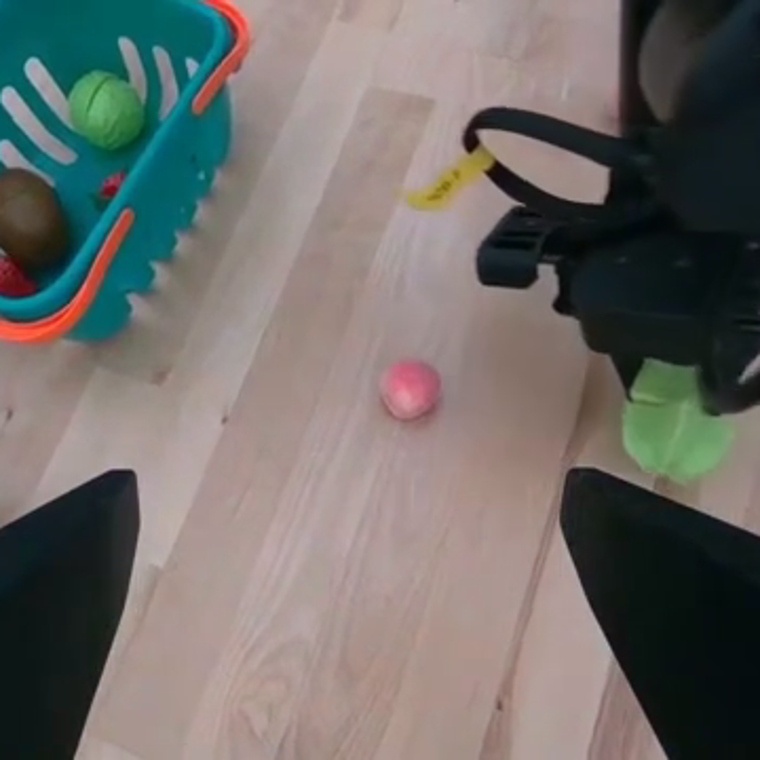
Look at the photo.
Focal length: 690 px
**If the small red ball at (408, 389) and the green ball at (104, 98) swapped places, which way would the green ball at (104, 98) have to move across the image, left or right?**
right

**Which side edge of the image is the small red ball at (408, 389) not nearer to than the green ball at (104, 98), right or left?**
left

